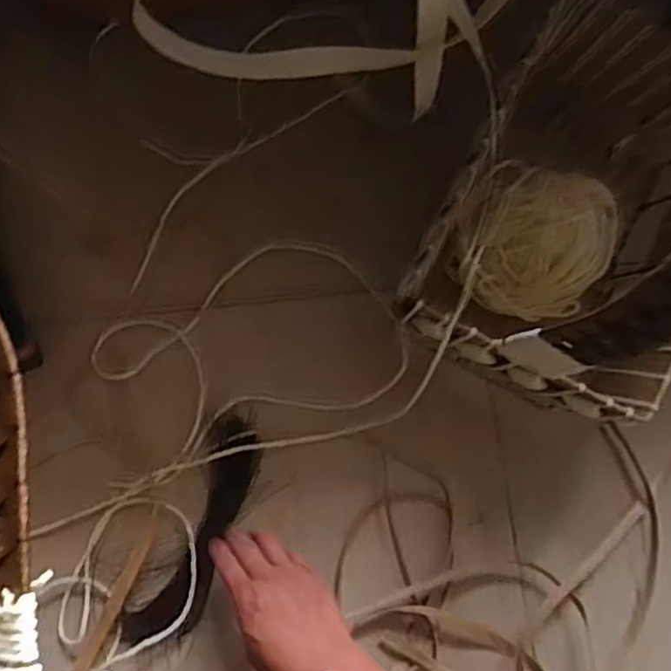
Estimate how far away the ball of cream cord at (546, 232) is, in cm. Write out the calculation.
Edge pixels: (454, 241), (619, 241)
Physical size ≈ 15.4 cm
Apparent size = 619 - 454 = 165 px
Focal length ≈ 700 px
Distance = focal length × physical size / apparent size = 700 × 15.4 / 165 = 65.3 cm
